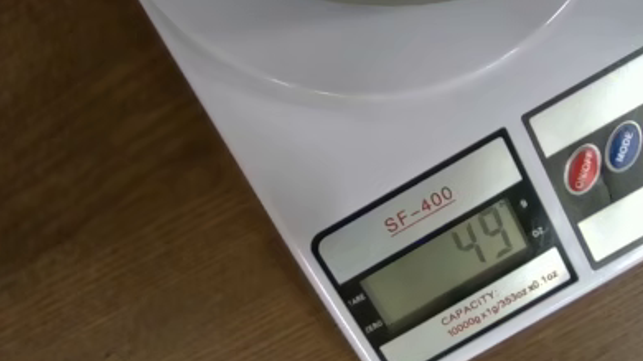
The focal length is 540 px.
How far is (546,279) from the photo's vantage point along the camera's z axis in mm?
162

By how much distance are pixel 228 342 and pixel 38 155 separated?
0.088 meters

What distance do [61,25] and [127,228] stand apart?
0.225 feet

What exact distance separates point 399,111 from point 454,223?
0.038 meters

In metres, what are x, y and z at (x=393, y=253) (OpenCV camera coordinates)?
(0.022, 0.022, 0.162)

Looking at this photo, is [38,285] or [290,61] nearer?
[290,61]

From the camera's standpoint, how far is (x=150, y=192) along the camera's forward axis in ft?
0.619

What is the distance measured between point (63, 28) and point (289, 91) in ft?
0.283

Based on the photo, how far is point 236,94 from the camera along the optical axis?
15.9 cm

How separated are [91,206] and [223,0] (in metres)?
0.088

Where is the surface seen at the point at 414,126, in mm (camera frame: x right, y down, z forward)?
(28, -16, 156)

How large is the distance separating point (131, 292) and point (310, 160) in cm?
8.2

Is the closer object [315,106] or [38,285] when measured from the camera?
[315,106]

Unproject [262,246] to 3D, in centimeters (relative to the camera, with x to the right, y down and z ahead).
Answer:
(-1.9, 2.3, 18.6)

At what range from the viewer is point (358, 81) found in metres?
0.148

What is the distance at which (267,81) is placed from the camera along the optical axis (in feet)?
0.495

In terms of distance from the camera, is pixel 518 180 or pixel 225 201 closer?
pixel 518 180

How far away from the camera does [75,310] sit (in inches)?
7.58

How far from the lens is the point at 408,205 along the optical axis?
0.523ft

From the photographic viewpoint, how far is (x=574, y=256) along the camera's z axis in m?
0.161

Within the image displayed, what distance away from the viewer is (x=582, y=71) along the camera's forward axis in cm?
15.3
